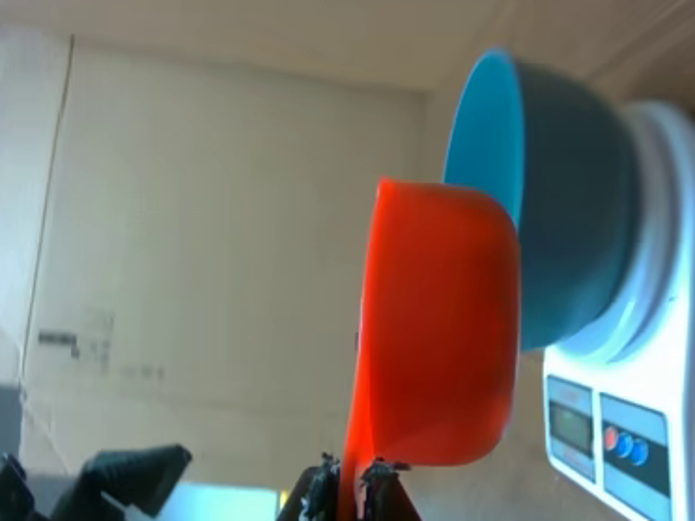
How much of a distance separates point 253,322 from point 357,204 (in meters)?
0.30

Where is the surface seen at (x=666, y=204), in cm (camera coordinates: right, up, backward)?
(14.5, 2.6, -27.2)

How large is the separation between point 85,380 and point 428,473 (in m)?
0.71

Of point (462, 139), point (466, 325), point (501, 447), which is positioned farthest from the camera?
point (501, 447)

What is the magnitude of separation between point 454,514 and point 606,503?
0.37m

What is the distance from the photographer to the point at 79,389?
1.17 meters

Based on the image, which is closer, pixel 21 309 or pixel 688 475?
pixel 688 475

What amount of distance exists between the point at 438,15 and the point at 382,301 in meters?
0.75

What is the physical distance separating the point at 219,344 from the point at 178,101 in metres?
0.45

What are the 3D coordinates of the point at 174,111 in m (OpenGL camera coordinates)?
(-0.312, 0.271, -1.116)

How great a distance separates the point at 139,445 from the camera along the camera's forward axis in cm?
117.0

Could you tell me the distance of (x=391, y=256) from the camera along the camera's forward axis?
0.11 meters

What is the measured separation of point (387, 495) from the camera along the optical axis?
0.08 metres

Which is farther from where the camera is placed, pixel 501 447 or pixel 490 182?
pixel 501 447

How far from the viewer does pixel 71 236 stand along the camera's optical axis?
1.14 m

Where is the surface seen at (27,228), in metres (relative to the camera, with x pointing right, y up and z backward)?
(-0.591, 0.058, -1.135)

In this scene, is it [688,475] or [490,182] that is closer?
[688,475]

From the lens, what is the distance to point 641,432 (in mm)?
290

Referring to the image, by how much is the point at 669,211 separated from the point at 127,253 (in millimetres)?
1032

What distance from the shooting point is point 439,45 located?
0.86 m

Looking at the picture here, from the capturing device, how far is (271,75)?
3.668 feet

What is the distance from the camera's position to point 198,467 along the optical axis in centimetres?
117.3

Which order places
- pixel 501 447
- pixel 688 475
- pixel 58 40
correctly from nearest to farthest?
1. pixel 688 475
2. pixel 501 447
3. pixel 58 40
